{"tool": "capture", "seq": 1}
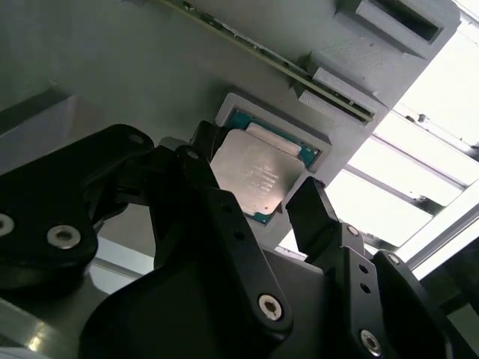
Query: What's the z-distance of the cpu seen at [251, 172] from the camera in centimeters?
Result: Roughly 15.0 cm
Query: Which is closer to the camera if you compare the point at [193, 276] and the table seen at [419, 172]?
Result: The point at [193, 276]
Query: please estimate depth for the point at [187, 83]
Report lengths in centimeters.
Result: Roughly 14.3 cm
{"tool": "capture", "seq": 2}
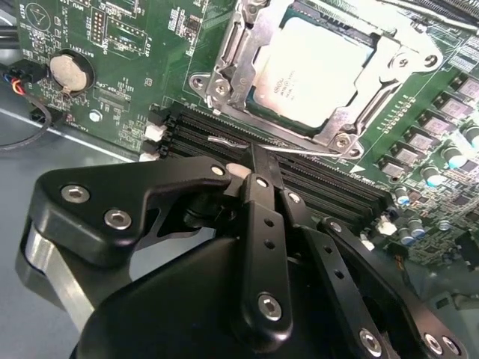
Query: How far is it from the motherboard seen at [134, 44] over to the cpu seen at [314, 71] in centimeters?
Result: Roughly 9.1 cm
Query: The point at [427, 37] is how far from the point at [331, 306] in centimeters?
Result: Roughly 12.2 cm
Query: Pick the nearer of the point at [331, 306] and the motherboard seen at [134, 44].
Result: The point at [331, 306]
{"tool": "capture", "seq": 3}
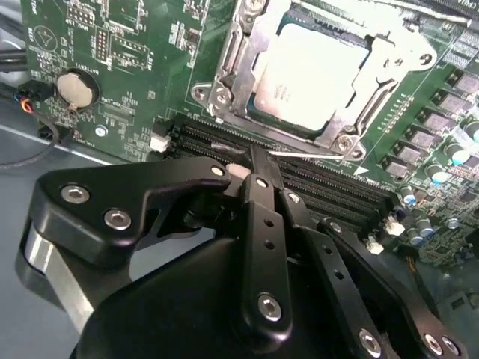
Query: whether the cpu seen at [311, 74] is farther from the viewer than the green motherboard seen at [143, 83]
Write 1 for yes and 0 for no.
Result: 0
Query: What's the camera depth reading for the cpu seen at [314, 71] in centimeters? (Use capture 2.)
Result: Roughly 13.7 cm
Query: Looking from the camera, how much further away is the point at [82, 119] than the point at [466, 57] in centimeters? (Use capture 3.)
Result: Roughly 4.8 cm
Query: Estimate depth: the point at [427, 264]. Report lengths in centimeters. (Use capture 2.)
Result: Roughly 22.2 cm
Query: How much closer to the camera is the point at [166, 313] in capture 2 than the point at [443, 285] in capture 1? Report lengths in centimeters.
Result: 135.4 cm
